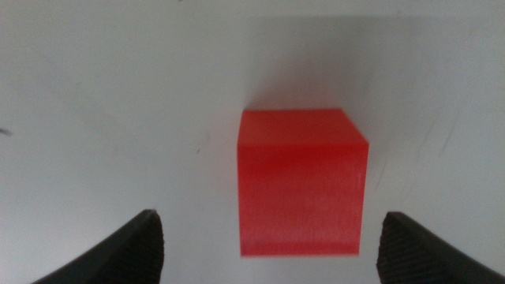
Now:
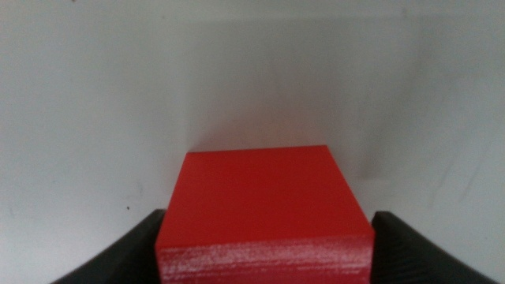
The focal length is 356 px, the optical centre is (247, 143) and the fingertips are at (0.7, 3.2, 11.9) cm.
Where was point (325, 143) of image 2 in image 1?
[340, 107]
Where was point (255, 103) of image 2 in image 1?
[292, 76]
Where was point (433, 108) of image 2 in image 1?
[418, 83]
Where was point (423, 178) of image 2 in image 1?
[411, 136]
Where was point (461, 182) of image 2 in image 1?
[440, 140]
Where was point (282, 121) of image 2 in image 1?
[311, 90]
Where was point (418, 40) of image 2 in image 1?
[407, 34]
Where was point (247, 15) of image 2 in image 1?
[292, 13]
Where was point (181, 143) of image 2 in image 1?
[239, 103]
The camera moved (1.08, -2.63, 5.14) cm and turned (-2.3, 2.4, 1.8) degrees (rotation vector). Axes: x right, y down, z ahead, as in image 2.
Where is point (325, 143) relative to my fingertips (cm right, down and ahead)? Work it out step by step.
In image 1: (340, 107)
Lens distortion: small
With the camera's turn undone = (340, 107) rotated by (2.3, -2.4, -1.8) degrees = (323, 90)
Parallax in y = 90 - 143 = -53 px
Pixels from centre = 90 - 143 = -53 px
Depth = (focal length * move down - pixels from centre * move ahead) / parallax = (356 * (-2.63) - (-53) * 5.14) / (-53) = (-936.28 - (-272.42)) / (-53) = -663.86 / (-53) = 12.5 cm
Right of the camera = (x - centre x) * depth / focal length = (325 - 247) * 12.5 / 356 = 2.7 cm
Down from the camera = (y - centre y) * depth / focal length = (143 - 143) * 12.5 / 356 = 0.0 cm
Offset = (right, down, depth) - fingertips = (2.7, 0.0, 12.5) - (0.7, 3.2, 11.9) = (2.0, -3.2, 0.6) cm
Between the fingers? no
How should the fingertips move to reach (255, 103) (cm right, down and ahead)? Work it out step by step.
In image 1: (292, 76)
Lens distortion: small
With the camera's turn undone = (292, 76) rotated by (2.3, -2.4, -1.8) degrees = (275, 60)
Parallax in y = 60 - 103 = -43 px
Pixels from centre = 60 - 143 = -83 px
Depth = (focal length * move down - pixels from centre * move ahead) / parallax = (356 * (-2.63) - (-83) * 5.14) / (-43) = (-936.28 - (-426.62)) / (-43) = -509.66 / (-43) = 11.9 cm
Right of the camera = (x - centre x) * depth / focal length = (255 - 247) * 11.9 / 356 = 0.3 cm
Down from the camera = (y - centre y) * depth / focal length = (103 - 143) * 11.9 / 356 = -1.3 cm
Offset = (right, down, depth) - fingertips = (0.3, -1.3, 11.9) - (0.7, 3.2, 11.9) = (-0.4, -4.5, 0.0) cm
Between the fingers? no
